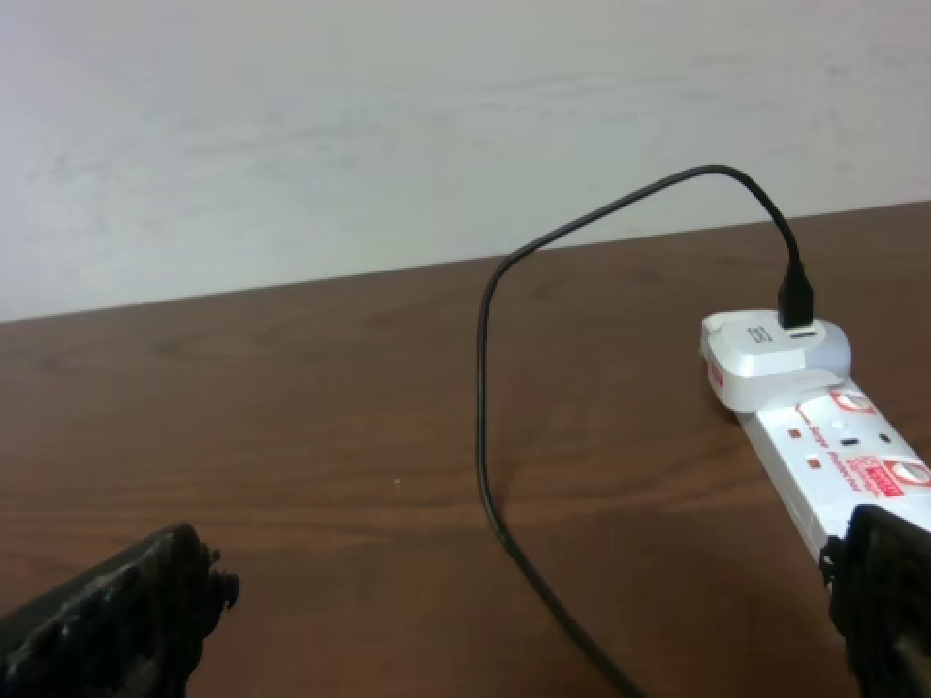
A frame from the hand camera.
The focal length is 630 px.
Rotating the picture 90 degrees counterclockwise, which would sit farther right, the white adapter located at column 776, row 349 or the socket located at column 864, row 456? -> The socket
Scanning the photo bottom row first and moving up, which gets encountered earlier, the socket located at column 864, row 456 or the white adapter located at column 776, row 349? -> The socket
